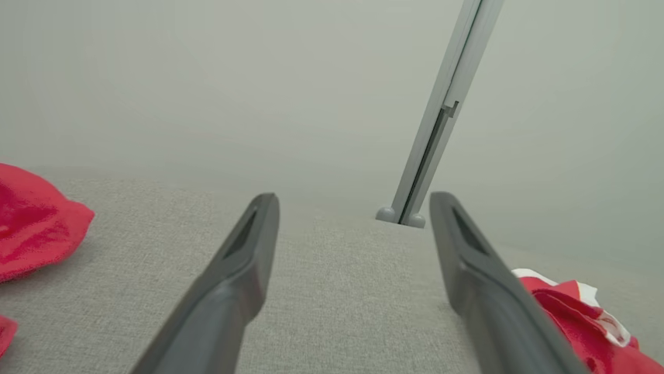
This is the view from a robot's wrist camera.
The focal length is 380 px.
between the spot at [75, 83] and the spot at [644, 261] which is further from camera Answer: The spot at [644, 261].
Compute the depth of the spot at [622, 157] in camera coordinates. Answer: 78.9 centimeters.
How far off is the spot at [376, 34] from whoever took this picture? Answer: 68.0 centimeters.
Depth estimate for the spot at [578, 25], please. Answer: 67.4 centimeters.
